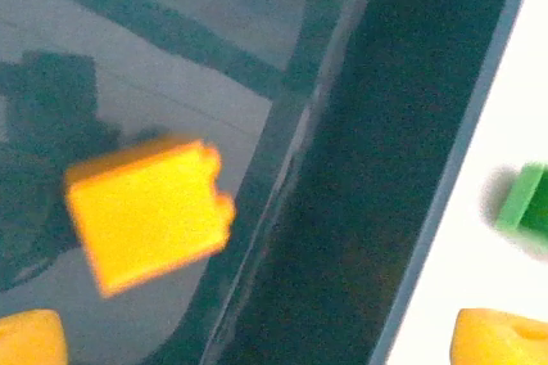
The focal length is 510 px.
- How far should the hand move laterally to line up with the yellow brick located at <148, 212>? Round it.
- 3 centimeters to the left
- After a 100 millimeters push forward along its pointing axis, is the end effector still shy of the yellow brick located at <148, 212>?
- No
